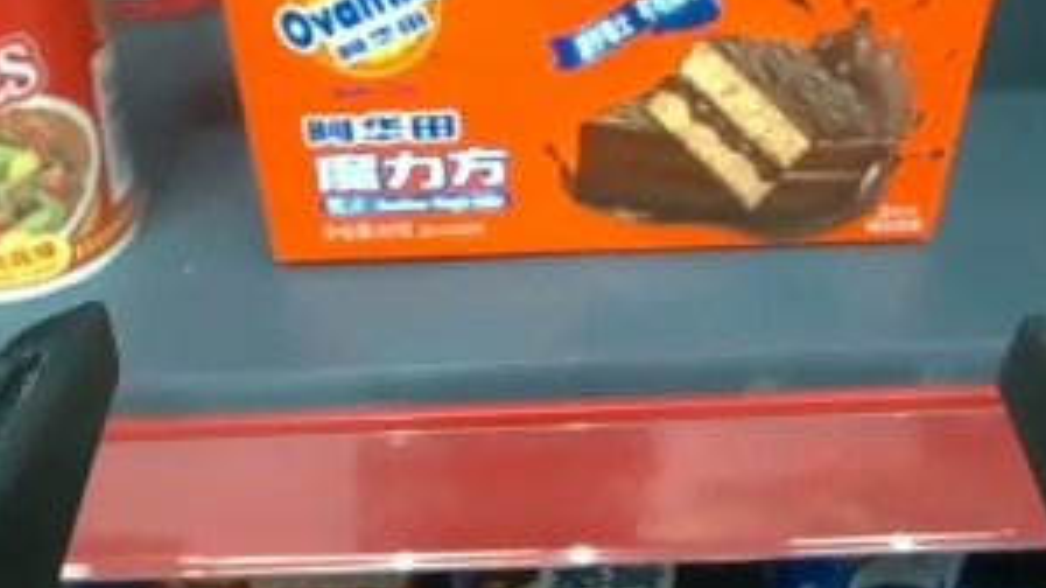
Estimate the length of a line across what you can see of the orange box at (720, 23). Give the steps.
Actual size ~ 17.0 cm
Opposite edges: (233, 42), (985, 13)
Size in the image = sqrt((985 - 233)**2 + (42 - 13)**2) = 753 px
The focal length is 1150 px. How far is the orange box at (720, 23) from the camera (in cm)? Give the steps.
Distance = focal length * actual size / size in the image = 1150 * 17.0 / 753 = 26.0 cm
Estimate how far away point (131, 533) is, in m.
0.28
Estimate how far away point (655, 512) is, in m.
0.27
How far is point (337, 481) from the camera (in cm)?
27.4
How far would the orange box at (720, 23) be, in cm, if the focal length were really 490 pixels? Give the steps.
Distance = focal length * actual size / size in the image = 490 * 17.0 / 753 = 11.1 cm
